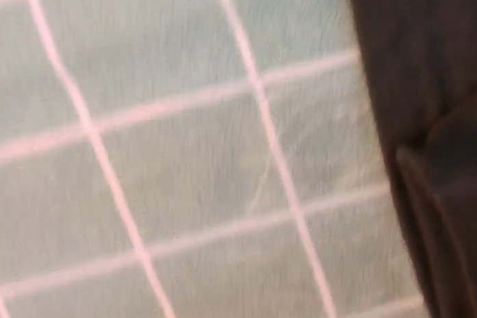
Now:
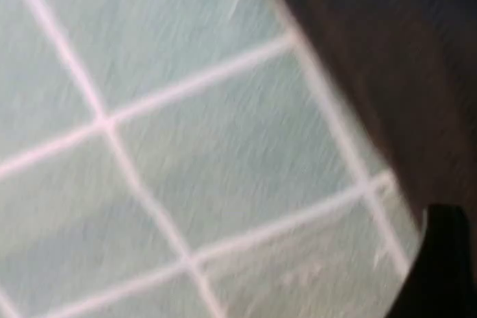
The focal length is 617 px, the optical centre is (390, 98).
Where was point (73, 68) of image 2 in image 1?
out of view
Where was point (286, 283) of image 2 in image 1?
[336, 117]
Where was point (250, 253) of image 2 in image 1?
[311, 81]
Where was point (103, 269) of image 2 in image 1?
[176, 76]
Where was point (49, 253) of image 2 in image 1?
[131, 52]
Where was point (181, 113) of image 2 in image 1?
out of view
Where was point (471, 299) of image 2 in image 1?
on the gripper
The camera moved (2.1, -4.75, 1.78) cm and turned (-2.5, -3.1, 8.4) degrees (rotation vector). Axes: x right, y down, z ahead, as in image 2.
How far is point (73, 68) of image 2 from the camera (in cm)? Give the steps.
Same point in image 1: out of view, so can't triangulate
Depth ≈ 13.5 cm
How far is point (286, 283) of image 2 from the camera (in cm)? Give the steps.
Same point in image 1: (336, 117)
Lens distortion: small
Corrected for the turn = (336, 117) rotated by (2.5, 3.1, -8.4) degrees = (371, 95)
Parallax in y = 95 - 283 = -188 px
Pixels from centre = 95 - 98 = -3 px
Depth = (focal length * move down - pixels from centre * move ahead) / parallax = (617 * (-4.75) - (-3) * 1.78) / (-188) = (-2930.75 - (-5.34)) / (-188) = -2925.41 / (-188) = 15.6 cm
